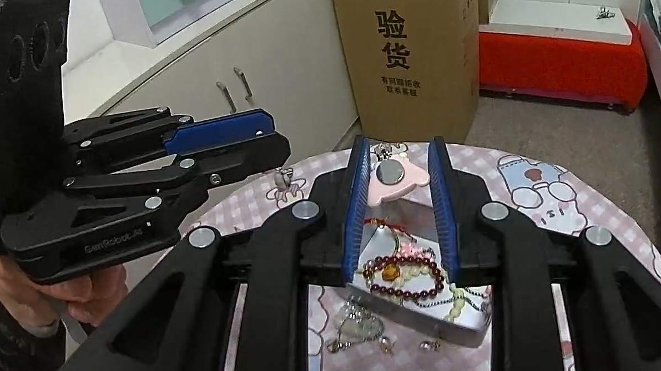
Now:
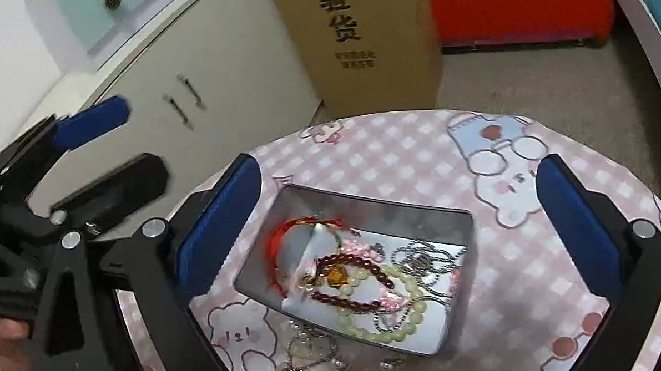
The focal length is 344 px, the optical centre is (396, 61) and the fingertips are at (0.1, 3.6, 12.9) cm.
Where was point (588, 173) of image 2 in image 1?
[604, 217]
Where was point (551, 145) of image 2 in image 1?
[579, 192]
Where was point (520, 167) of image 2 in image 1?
[552, 205]
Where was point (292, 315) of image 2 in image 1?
[351, 297]
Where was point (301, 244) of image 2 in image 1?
[365, 241]
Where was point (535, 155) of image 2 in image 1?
[566, 198]
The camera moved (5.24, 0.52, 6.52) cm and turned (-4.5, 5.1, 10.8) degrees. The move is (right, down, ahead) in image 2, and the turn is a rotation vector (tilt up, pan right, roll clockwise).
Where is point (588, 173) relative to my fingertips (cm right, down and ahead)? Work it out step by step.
In image 1: (604, 217)
Lens distortion: too large to triangulate
Depth ~ 23.9 cm
Right of the camera ~ 15.7 cm
Down from the camera ~ 9.2 cm
Offset = (right, down, depth) - fingertips = (15.7, 9.2, 23.9) - (0.1, 3.6, 12.9) = (15.6, 5.6, 11.0) cm
Would closing now pinch that exact spot? no
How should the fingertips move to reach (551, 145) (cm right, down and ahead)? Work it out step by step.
In image 1: (579, 192)
Lens distortion: too large to triangulate
Depth ~ 27.1 cm
Right of the camera ~ 13.4 cm
Down from the camera ~ 7.3 cm
Offset = (right, down, depth) - fingertips = (13.4, 7.3, 27.1) - (0.1, 3.6, 12.9) = (13.3, 3.7, 14.2) cm
Would closing now pinch that exact spot? no
